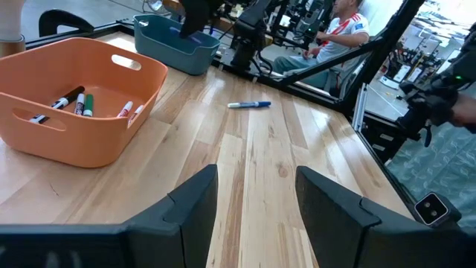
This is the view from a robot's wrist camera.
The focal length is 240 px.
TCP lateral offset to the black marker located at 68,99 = 0.256 m to the left
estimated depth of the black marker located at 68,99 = 0.342 m
